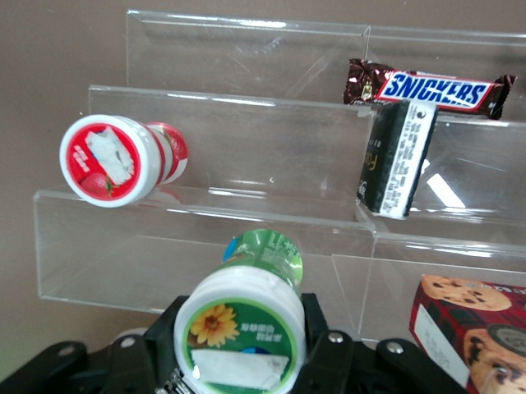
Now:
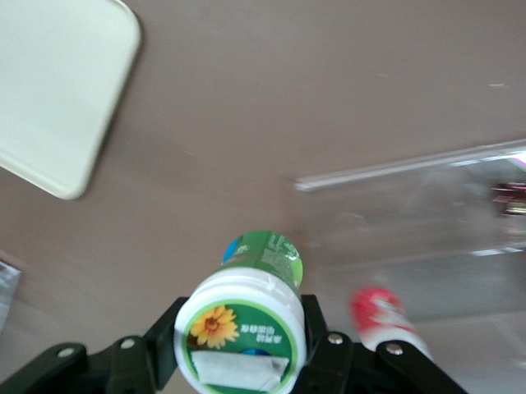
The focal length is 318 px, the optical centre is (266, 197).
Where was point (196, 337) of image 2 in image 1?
moved
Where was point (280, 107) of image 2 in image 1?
out of view
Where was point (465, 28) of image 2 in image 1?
out of view
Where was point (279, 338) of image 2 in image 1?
moved
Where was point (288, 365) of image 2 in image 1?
moved
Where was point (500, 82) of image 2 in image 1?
out of view
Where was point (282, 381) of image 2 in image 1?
moved
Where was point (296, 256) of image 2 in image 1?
moved
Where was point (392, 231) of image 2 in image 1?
[234, 113]
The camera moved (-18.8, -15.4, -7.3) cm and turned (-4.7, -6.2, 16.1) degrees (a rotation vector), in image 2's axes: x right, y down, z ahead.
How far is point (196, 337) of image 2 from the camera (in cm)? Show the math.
Same point in image 1: it moved, so can't triangulate
Estimated depth ~ 12.2 cm
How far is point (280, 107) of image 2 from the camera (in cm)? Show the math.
Same point in image 1: out of view, so can't triangulate
Estimated depth ~ 37.8 cm
